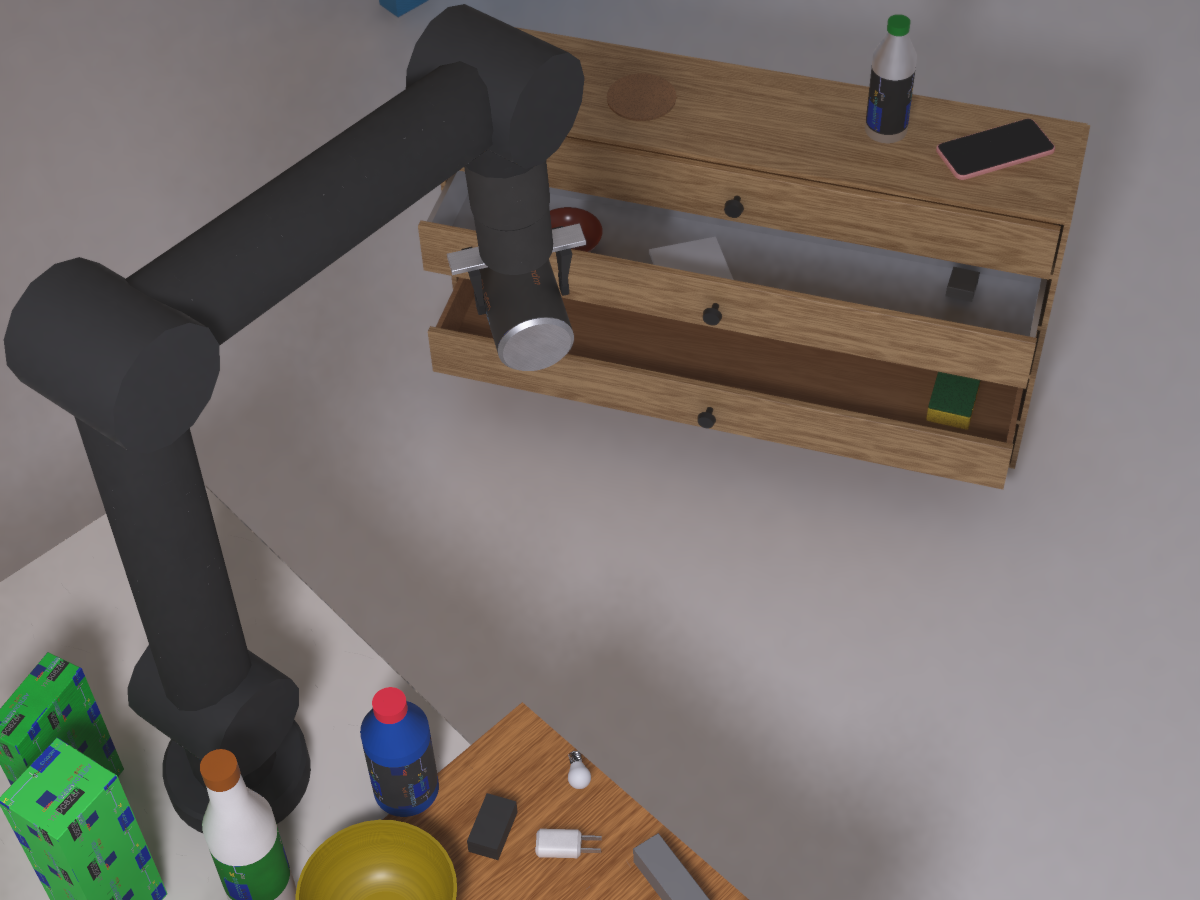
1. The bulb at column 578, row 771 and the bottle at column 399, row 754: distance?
Approx. 0.6 feet.
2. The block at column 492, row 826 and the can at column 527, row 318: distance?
Approx. 1.5 feet.
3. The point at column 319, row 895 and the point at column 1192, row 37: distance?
Approx. 8.6 feet.
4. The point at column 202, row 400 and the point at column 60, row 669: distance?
Approx. 1.4 feet.
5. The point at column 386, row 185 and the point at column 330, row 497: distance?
Approx. 4.9 feet.
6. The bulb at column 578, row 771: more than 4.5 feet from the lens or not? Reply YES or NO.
YES.
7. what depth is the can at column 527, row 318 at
Approx. 5.8 feet.
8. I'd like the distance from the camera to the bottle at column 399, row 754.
Approx. 5.6 feet.
